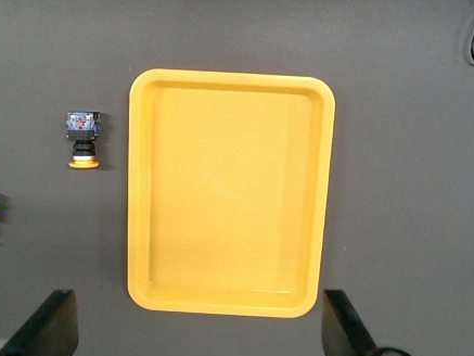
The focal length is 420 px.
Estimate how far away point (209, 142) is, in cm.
57.8
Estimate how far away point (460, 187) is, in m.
0.58
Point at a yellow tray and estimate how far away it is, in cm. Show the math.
Position in the image: (227, 188)
Edge pixels: (221, 314), (233, 73)
Size in the image = √((233 - 221)² + (314 - 73)²) = 241 px
Real size ≈ 33.7 cm
Distance = focal length × real size / size in the image = 420 × 33.7 / 241 = 58.7 cm
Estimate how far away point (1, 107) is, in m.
0.58
